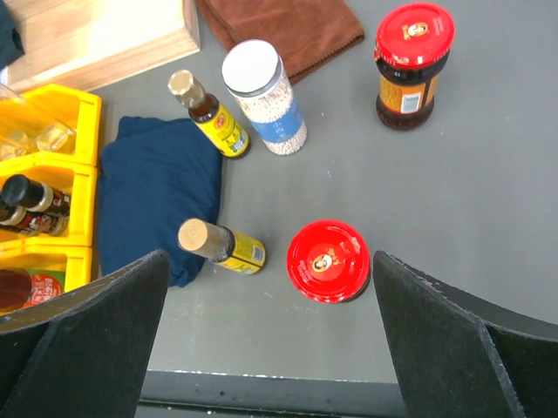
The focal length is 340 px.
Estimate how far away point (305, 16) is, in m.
0.488
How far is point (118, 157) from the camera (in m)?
0.486
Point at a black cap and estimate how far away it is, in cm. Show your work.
Pixel: (23, 192)
Opposite edges: (16, 204), (28, 179)
Span in the image = sqrt((28 - 16)^2 + (204 - 179)^2) = 28 px
Real span ≈ 3.4 cm
Distance from the camera = focal length * real span / span in the image = 340 * 3.4 / 28 = 41.3 cm
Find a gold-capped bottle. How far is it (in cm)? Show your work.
Pixel: (207, 113)
Opposite edges: (196, 125), (220, 103)
Span in the image = sqrt((220 - 196)^2 + (125 - 103)^2) = 33 px
Real span ≈ 3.6 cm
Distance from the camera = focal length * real span / span in the image = 340 * 3.6 / 33 = 37.1 cm
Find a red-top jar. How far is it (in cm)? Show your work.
Pixel: (415, 34)
Opposite edges: (375, 55), (439, 73)
Span in the image = sqrt((439 - 375)^2 + (73 - 55)^2) = 66 px
Real span ≈ 6.1 cm
Distance from the camera = focal length * real span / span in the image = 340 * 6.1 / 66 = 31.4 cm
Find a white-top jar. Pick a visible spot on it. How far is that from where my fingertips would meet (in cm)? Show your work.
Where the fingertips would meet: pixel (270, 258), depth ≈ 14.9 cm
White-top jar: pixel (255, 76), depth ≈ 31.8 cm
Ahead = object depth - fingertip depth = 31.8 - 14.9 = 16.9 cm
Right of the fingertips ≈ -1.9 cm
Down from the fingertips ≈ -14.7 cm
Straight-line distance = sqrt(ahead^2 + right^2 + down^2) = sqrt(16.9^2 + (-1.9)^2 + (-14.7)^2) = 22.5 cm
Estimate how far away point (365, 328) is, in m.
0.375
